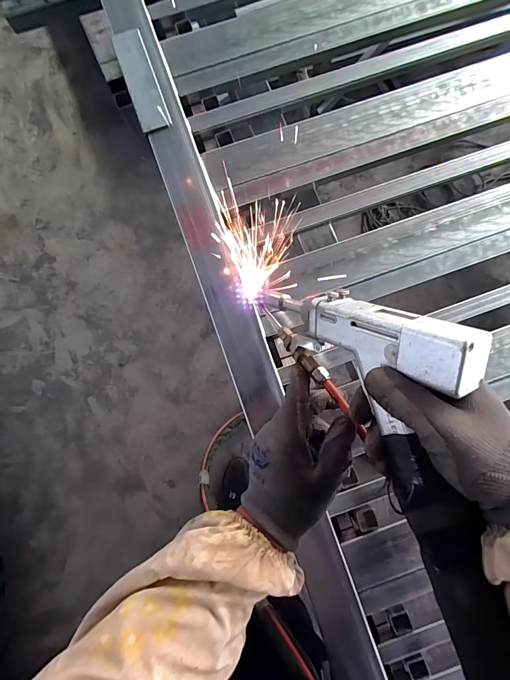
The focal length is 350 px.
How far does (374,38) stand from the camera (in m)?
0.458

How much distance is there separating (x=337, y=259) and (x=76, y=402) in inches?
46.16

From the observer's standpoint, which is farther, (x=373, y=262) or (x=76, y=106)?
(x=76, y=106)

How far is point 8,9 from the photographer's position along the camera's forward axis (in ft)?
1.961

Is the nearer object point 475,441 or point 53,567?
point 475,441

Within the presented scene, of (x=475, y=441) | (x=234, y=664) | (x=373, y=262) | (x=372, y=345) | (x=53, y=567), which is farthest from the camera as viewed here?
(x=53, y=567)

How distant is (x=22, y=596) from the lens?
3.833 feet

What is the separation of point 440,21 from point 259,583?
0.675m

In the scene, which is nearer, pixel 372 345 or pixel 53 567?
pixel 372 345

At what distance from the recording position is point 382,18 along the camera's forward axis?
0.458m

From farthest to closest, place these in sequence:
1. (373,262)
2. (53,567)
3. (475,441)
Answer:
(53,567), (373,262), (475,441)

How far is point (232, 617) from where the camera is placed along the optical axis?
0.283 meters

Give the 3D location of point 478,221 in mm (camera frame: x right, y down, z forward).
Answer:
(272, -144, 425)

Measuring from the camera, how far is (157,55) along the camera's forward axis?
0.433 meters

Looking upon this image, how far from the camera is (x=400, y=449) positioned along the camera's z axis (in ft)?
0.854

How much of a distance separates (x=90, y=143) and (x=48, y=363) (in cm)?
85.7

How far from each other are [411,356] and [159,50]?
48.0cm

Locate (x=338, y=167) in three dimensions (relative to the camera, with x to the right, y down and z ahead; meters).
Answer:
(0.104, -0.214, 0.435)

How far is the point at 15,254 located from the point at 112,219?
38.9 centimetres

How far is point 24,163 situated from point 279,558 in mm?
1685

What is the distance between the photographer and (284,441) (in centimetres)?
30.5

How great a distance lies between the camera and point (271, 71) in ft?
1.482

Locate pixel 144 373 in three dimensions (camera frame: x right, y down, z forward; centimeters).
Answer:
(-39.6, 12.1, 127.8)
